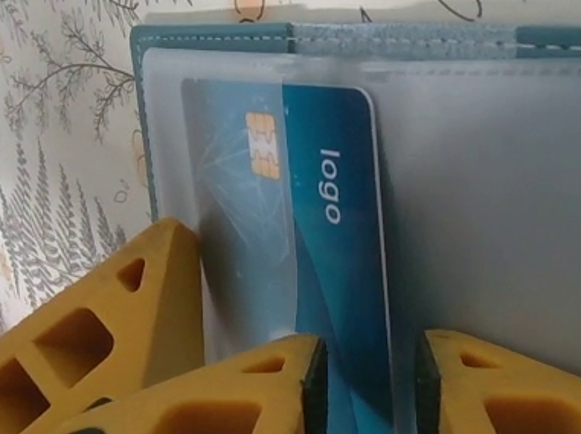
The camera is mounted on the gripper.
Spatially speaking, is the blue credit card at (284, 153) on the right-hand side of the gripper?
nope

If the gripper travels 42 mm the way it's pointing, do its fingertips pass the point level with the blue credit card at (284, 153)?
yep

